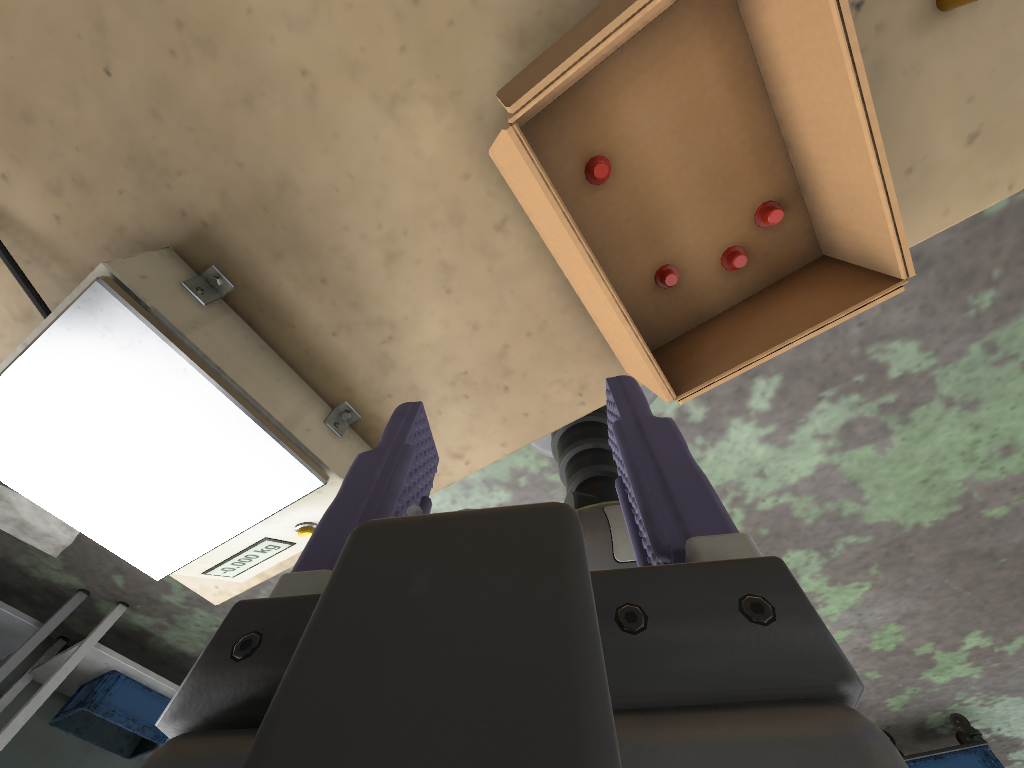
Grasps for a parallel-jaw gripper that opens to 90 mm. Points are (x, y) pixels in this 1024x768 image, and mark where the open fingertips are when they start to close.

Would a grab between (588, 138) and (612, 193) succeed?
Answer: Yes

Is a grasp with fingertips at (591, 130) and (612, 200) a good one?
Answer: Yes

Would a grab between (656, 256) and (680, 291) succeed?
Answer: Yes

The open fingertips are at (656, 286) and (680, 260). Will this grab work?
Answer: No

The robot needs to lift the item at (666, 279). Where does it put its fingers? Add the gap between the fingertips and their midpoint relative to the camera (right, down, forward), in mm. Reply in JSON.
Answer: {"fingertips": [[652, 254], [679, 296]], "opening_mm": 52, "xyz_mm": [151, -106, 406]}

